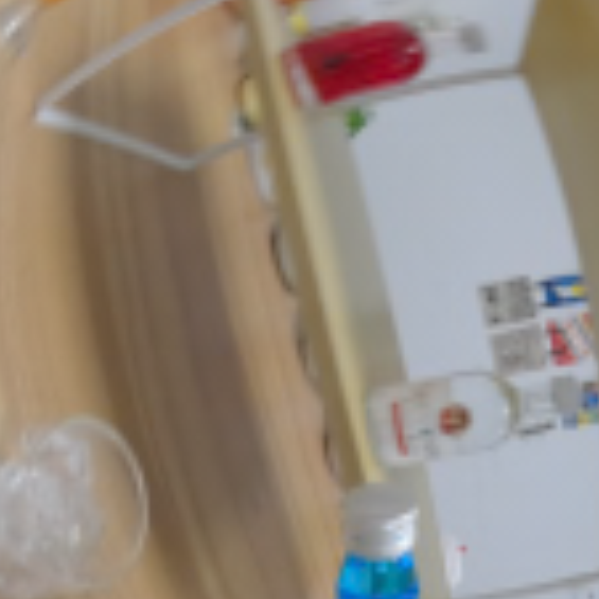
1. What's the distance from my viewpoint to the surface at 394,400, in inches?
About 7.9 inches.
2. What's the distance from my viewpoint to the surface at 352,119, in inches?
About 54.2 inches.
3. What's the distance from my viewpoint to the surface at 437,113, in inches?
About 76.7 inches.
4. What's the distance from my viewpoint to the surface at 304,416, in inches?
About 22.7 inches.
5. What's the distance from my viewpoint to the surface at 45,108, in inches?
About 9.8 inches.
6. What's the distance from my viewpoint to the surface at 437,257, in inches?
About 77.0 inches.
